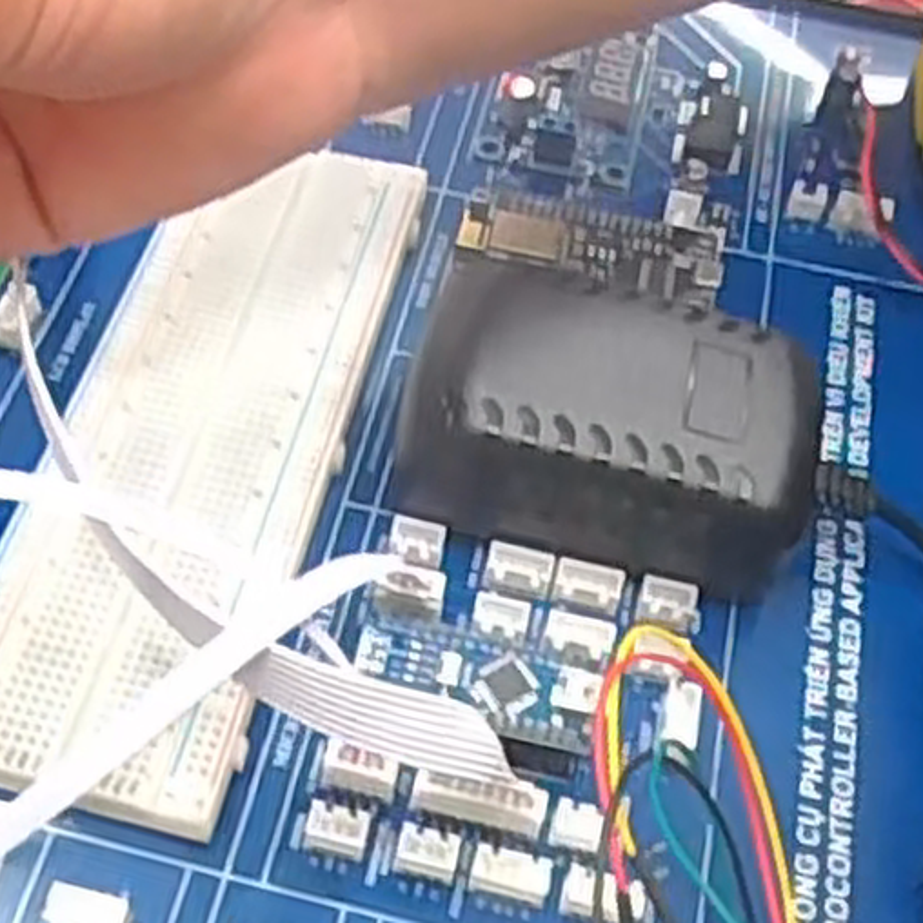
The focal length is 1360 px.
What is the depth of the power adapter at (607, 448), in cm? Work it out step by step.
Opposite edges: (409, 372), (814, 475)
Actual size ≈ 8.0 cm
Size in the image = √((814 - 409)² + (475 - 372)²) = 418 px
Distance = focal length · actual size / size in the image = 1360 · 8.0 / 418 = 26.0 cm
